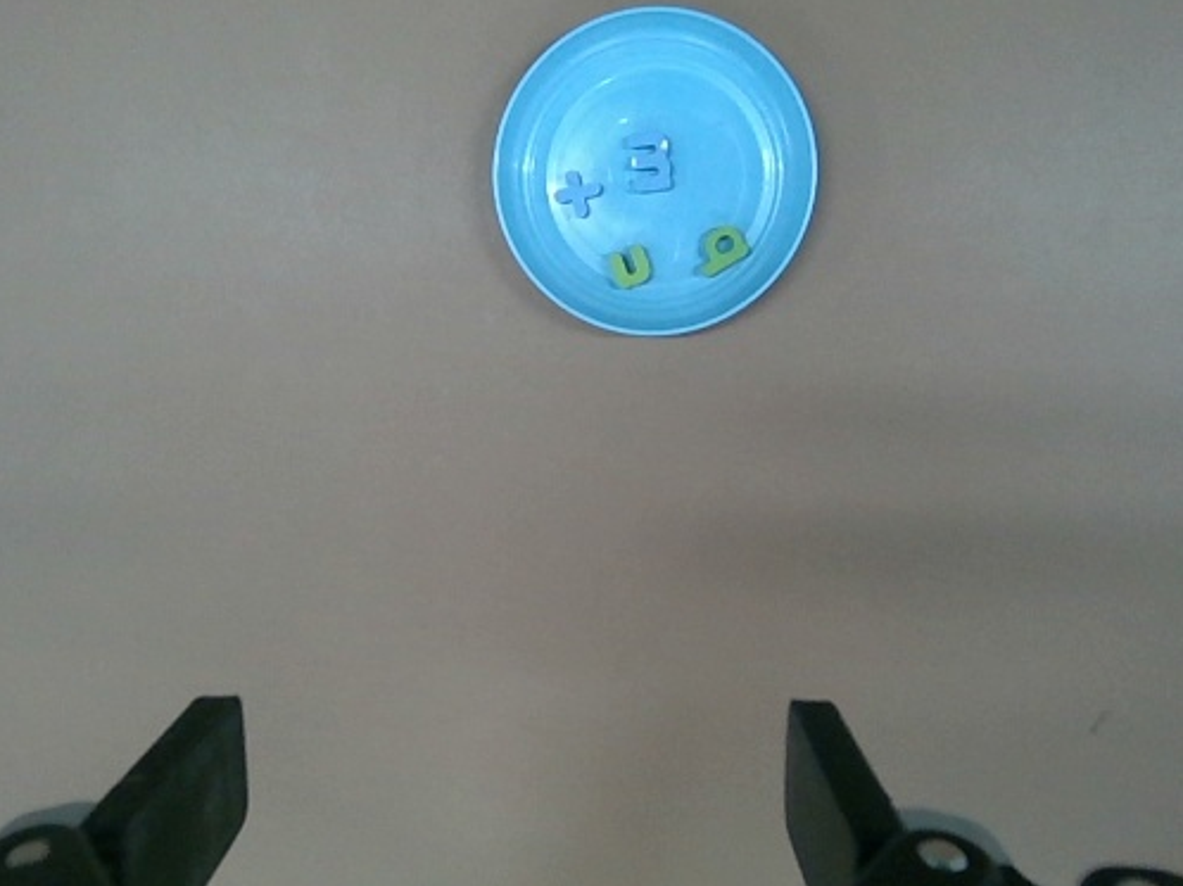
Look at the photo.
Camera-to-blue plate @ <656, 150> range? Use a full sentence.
Looking through the camera, the blue plate @ <656, 150> is about 22.9 inches away.

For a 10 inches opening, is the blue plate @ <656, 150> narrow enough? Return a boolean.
true

